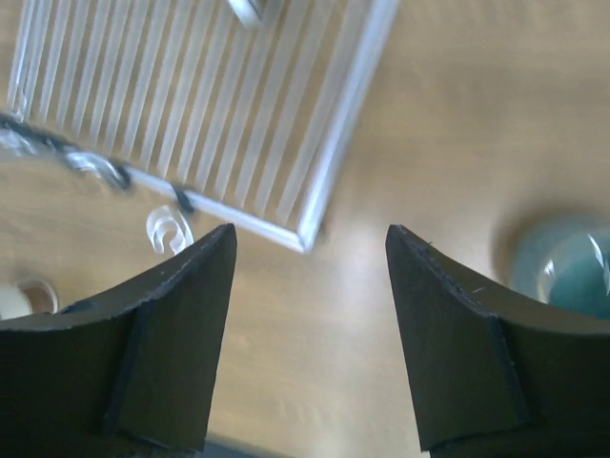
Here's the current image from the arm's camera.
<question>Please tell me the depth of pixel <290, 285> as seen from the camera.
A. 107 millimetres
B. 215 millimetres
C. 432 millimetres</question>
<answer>C.</answer>
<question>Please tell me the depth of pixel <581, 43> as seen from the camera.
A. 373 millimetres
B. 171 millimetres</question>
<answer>A.</answer>
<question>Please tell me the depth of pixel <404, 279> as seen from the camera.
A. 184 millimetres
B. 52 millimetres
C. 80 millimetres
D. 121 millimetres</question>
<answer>D.</answer>
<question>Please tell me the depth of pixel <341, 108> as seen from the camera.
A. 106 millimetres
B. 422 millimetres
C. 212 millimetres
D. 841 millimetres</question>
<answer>B.</answer>
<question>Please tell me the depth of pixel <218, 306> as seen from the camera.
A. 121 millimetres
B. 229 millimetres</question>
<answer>A.</answer>
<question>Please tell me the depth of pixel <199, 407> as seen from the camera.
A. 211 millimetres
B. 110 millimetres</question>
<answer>B.</answer>
